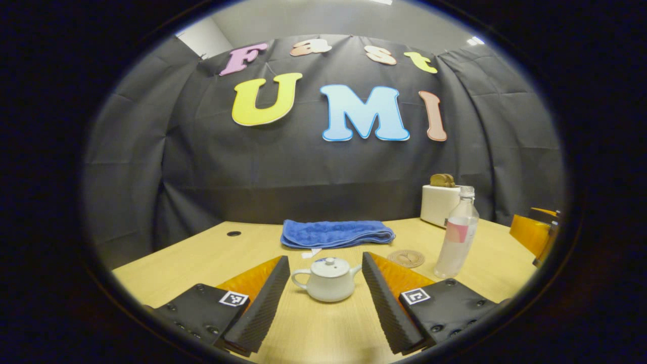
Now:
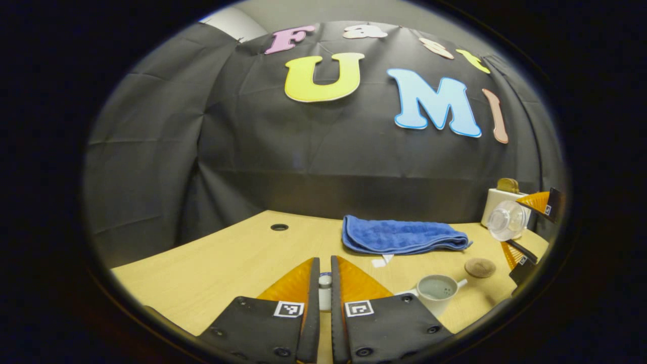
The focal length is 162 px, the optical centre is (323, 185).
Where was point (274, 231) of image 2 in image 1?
[229, 237]
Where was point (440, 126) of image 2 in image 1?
[364, 135]
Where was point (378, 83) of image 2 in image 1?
[312, 101]
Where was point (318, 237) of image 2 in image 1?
[264, 239]
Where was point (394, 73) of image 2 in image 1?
[326, 90]
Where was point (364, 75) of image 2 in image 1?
[300, 95]
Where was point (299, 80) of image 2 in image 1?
[244, 105]
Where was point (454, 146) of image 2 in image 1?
[381, 151]
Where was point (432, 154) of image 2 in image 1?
[359, 162]
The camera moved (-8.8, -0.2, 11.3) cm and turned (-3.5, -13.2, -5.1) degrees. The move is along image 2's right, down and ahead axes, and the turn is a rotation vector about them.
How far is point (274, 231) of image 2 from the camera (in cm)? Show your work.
In image 1: (229, 237)
Lens distortion: too large to triangulate
Depth by eye ~ 46.2 cm
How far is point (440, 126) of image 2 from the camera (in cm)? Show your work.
In image 1: (364, 135)
Lens distortion: too large to triangulate
Depth by eye ~ 44.5 cm
